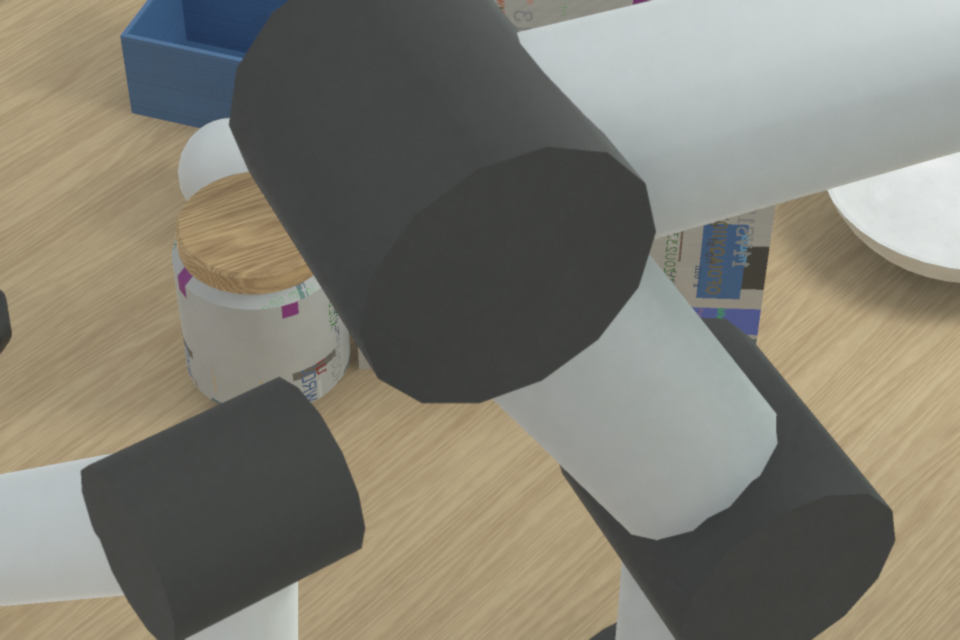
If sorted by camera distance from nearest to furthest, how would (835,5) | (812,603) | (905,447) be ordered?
1. (835,5)
2. (812,603)
3. (905,447)

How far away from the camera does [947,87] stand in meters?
0.64

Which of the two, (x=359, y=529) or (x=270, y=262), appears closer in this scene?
(x=359, y=529)

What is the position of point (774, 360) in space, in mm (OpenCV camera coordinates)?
(159, 22, 1098)

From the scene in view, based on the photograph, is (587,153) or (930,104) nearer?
(587,153)

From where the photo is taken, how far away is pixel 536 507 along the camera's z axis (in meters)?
1.02

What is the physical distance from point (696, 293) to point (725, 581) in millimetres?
326

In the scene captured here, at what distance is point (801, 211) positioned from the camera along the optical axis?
1.19 meters

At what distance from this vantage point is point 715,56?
60.7 cm

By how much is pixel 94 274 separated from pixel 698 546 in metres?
0.52

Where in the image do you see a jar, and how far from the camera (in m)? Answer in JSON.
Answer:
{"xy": [250, 298], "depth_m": 1.008}

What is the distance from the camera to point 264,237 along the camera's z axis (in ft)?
3.33

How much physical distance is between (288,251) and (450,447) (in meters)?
0.14

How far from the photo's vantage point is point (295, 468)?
530 millimetres

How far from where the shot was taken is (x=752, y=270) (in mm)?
1028

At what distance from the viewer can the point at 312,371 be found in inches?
41.43

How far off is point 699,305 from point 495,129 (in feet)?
1.67

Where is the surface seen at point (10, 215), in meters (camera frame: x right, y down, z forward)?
(-0.272, -0.061, 1.181)
